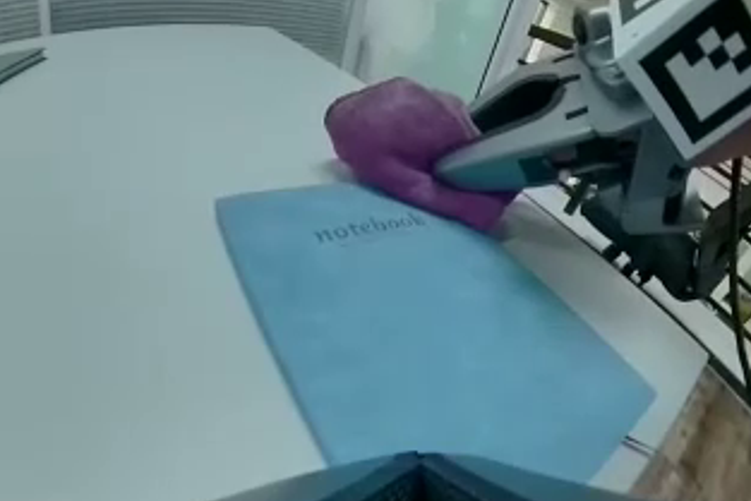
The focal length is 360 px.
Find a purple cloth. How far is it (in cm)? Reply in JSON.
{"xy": [387, 130], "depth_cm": 21.3}
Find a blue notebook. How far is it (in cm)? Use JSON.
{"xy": [409, 334], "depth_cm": 15.5}
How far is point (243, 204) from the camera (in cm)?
19.4
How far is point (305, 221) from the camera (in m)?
0.195
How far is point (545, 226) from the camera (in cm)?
27.9
